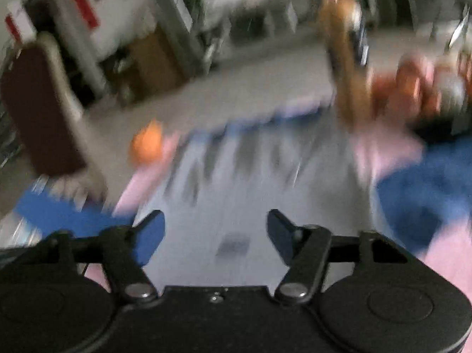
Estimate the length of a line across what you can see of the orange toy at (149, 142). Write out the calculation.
Physical span: about 8.6 cm
Edge pixels: (131, 142), (162, 142)
Span in the image = 162 - 131 = 31 px
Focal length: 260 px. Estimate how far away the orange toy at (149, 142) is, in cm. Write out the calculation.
Distance = focal length * physical span / span in the image = 260 * 8.6 / 31 = 72.1 cm
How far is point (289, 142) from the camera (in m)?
0.547
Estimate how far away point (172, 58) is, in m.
2.386
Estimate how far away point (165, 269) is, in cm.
41.0
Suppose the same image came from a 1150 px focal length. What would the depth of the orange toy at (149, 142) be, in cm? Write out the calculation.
Distance = focal length * physical span / span in the image = 1150 * 8.6 / 31 = 319.0 cm
